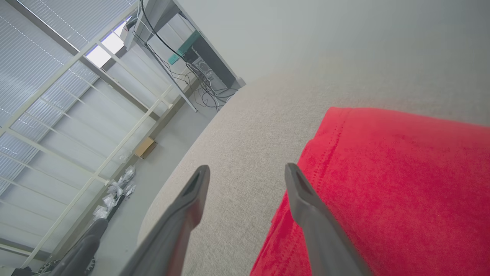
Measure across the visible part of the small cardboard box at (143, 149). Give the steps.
True size ≈ 20.1 cm
Edge pixels: (138, 156), (153, 139)
Apparent size = √((153 − 138)² + (156 − 139)²) = 23 px
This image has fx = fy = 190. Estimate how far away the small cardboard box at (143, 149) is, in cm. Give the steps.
Depth = focal length × true size ÷ apparent size = 190 × 20.1 ÷ 23 = 166.0 cm
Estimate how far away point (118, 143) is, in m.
1.815
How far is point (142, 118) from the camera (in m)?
1.848
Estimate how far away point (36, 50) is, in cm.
131.6
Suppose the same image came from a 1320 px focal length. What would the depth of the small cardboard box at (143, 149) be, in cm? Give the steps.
Depth = focal length × true size ÷ apparent size = 1320 × 20.1 ÷ 23 = 1153.6 cm
